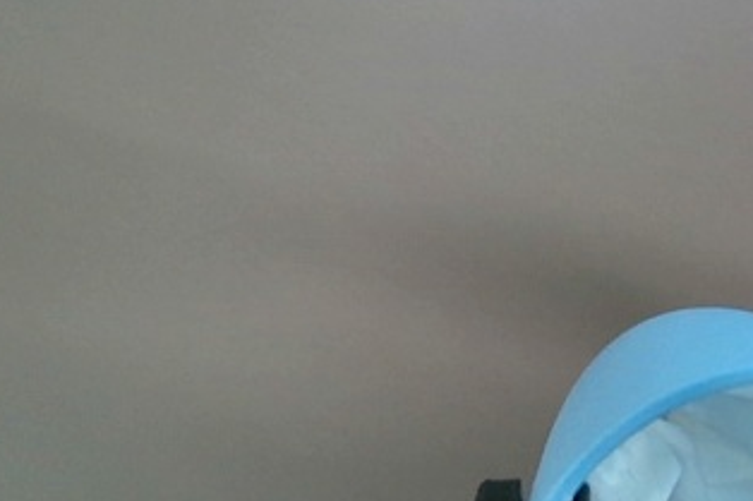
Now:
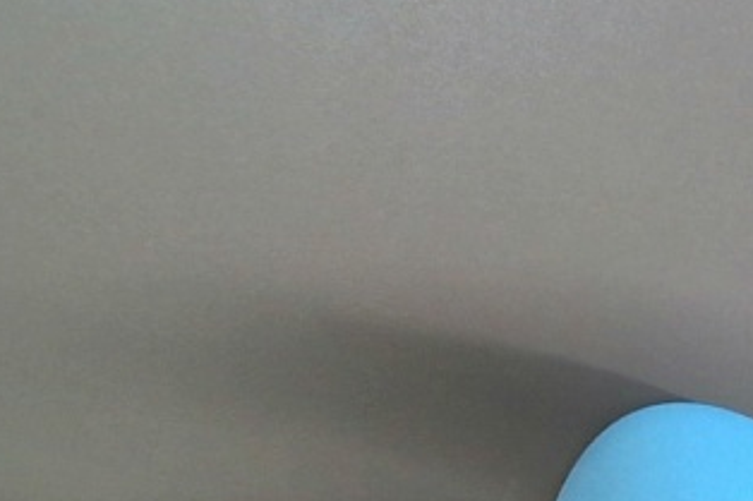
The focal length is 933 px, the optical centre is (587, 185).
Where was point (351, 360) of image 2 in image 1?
[709, 169]
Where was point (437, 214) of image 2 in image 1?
out of view
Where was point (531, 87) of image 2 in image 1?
out of view
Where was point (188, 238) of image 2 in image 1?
[617, 105]
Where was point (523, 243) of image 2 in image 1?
out of view
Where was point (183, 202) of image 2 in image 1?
[614, 85]
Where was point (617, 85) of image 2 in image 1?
out of view
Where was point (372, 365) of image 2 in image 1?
[721, 172]
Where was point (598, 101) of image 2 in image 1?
out of view
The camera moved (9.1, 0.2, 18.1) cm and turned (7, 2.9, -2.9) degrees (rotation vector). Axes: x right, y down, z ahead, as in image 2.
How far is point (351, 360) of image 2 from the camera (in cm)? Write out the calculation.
Same point in image 1: (709, 169)
Lens distortion: small
With the camera's turn undone = (709, 169) rotated by (-7, -2.9, 2.9) degrees = (660, 288)
Disparity in x = 660 - 351 = 309 px
Pixels from centre = 660 - 587 = 73 px
Depth = (focal length · move right - pixels from centre · move ahead) / disparity = (933 · 9.1 - 73 · 18.1) / 309 = (8490.3 - 1321.3) / 309 = 7169 / 309 = 23.2 cm
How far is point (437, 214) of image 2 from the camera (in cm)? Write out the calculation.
Same point in image 1: out of view, so can't triangulate
Depth ≈ 23.1 cm
